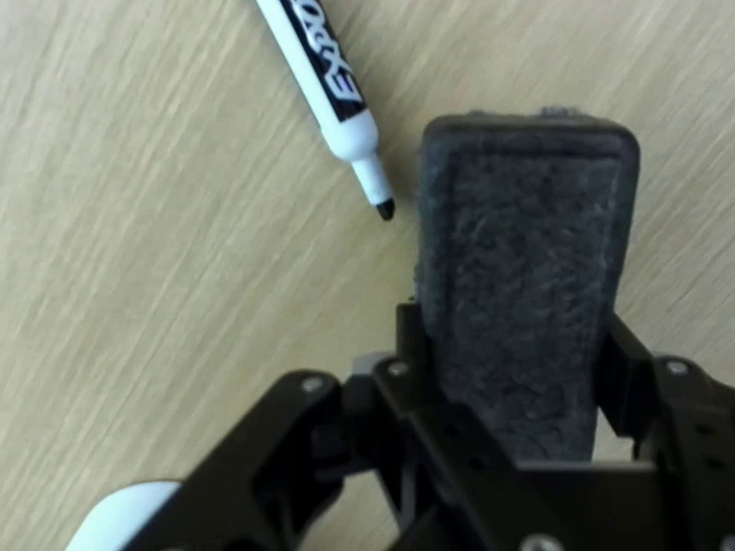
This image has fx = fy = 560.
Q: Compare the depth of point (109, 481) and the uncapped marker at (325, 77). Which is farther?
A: point (109, 481)
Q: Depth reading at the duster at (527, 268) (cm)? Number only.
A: 13.6
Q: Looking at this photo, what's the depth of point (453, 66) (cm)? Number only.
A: 17.9
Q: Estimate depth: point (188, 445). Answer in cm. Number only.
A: 24.5
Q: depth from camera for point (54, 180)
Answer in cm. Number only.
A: 20.0
